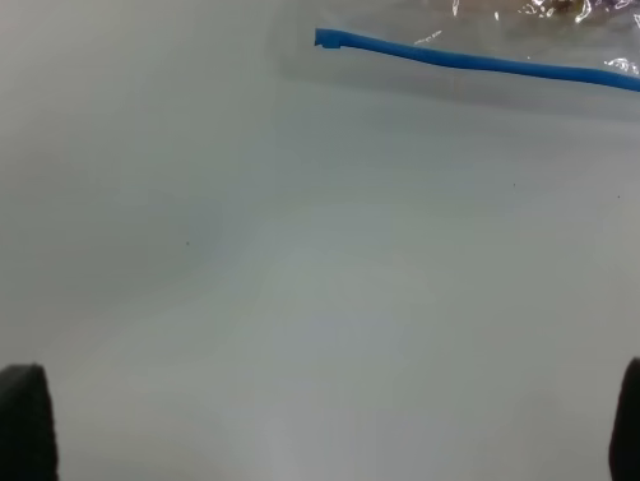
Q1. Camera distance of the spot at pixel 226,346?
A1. 401mm

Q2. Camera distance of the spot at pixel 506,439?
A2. 387mm

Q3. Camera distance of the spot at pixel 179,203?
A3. 445mm

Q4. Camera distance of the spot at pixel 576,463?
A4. 382mm

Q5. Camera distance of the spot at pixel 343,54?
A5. 496mm

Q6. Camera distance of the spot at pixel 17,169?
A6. 449mm

